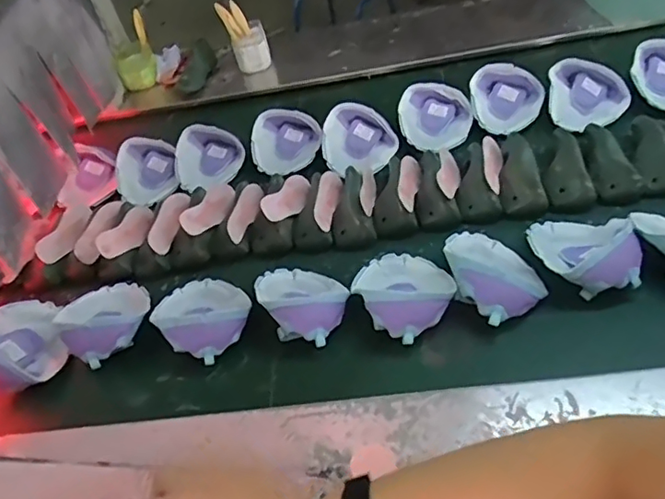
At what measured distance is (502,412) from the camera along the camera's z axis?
649mm

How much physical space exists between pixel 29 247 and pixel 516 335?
2.745 feet

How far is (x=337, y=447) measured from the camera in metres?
0.66

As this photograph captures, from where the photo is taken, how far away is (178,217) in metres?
0.94

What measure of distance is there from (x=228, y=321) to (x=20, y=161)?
0.50 m

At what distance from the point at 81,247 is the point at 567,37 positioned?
1.13 m

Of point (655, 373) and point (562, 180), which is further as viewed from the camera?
point (562, 180)

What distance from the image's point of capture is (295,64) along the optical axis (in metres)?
1.38

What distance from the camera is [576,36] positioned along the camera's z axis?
125.9 centimetres

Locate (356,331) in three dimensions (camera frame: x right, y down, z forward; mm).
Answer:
(34, 115, 779)

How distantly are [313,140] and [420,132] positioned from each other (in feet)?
0.69

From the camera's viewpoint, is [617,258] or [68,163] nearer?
[617,258]

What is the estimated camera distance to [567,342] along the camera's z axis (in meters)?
0.77

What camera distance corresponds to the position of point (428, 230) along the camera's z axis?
895 millimetres

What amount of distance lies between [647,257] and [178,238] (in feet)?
2.32

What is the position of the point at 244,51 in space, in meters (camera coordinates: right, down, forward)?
(-0.207, -0.467, 1.312)

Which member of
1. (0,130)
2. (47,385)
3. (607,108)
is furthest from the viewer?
(607,108)

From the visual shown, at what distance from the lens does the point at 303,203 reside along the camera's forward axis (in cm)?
97.3

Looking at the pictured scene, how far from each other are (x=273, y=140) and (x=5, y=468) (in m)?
0.70

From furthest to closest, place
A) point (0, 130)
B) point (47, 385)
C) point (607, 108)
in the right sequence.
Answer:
point (607, 108) → point (0, 130) → point (47, 385)

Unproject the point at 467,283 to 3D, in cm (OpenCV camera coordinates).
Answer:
(17.9, 4.5, 74.0)

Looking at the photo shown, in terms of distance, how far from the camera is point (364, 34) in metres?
1.39
